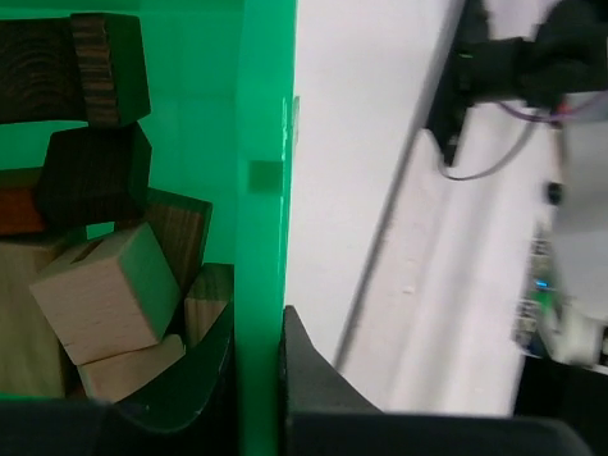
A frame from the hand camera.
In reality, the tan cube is 4.2 centimetres wide.
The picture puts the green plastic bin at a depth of 9.4 centimetres.
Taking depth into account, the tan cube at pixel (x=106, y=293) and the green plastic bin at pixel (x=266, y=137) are 8.6 centimetres apart.
